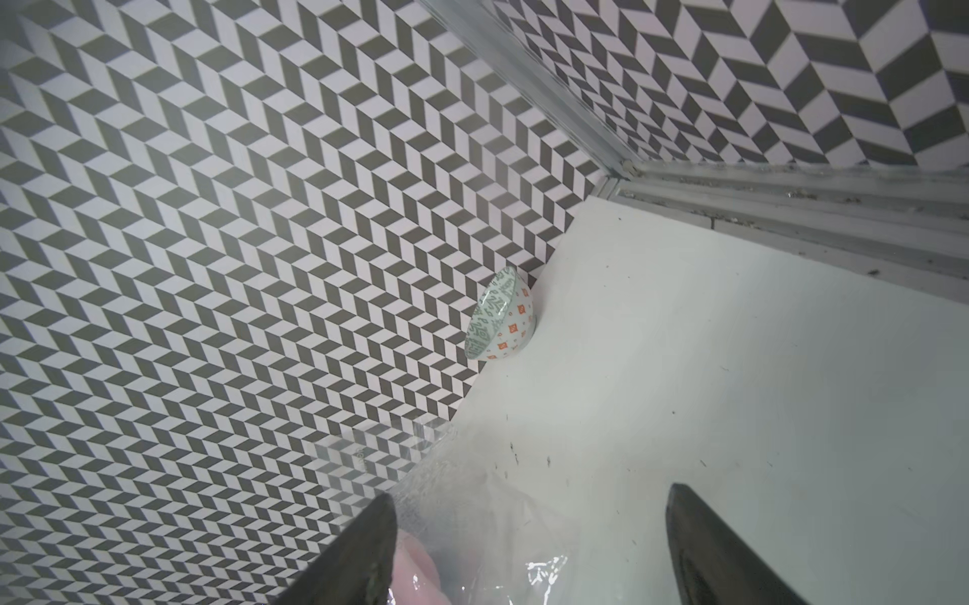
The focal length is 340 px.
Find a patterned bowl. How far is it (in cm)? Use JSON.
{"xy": [502, 320], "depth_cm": 38.7}
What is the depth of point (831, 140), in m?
0.218
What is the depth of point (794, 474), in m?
0.156
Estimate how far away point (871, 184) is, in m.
0.210
